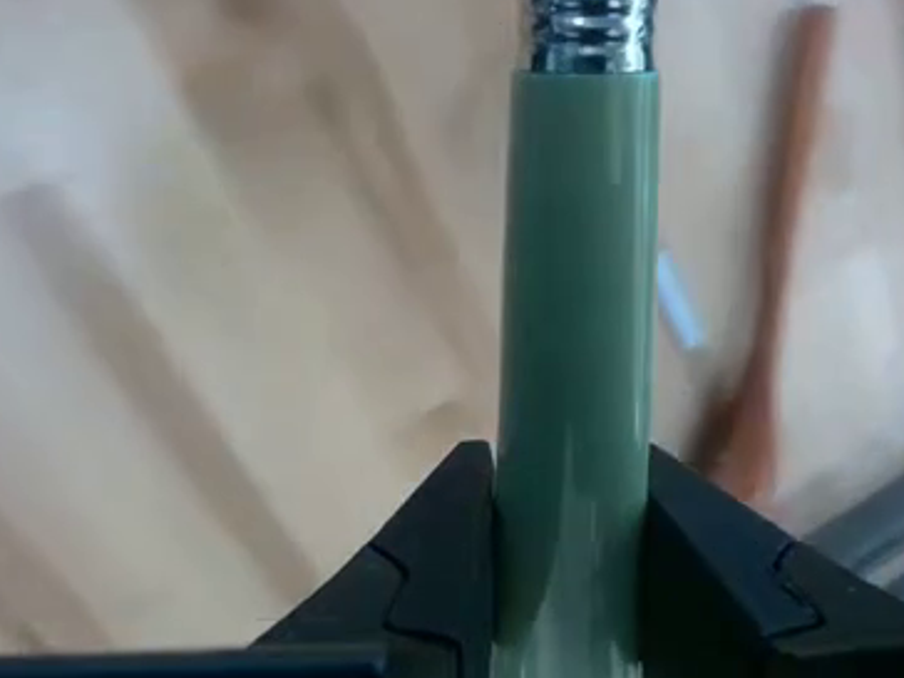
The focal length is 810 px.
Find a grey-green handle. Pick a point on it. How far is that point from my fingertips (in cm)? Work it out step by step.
Where the fingertips would meet: pixel (574, 487), depth ≈ 10.9 cm
Grey-green handle: pixel (584, 117), depth ≈ 8.0 cm
Forward = object depth - fingertip depth = 8.0 - 10.9 = -2.9 cm
Right of the fingertips ≈ -0.2 cm
Down from the fingertips ≈ -4.1 cm
Total distance = √(forward² + right² + down²) = √((-2.9)² + (-0.2)² + (-4.1)²) = 5.0 cm
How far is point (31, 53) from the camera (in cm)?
23.0
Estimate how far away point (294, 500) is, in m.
0.29
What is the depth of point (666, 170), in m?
0.30
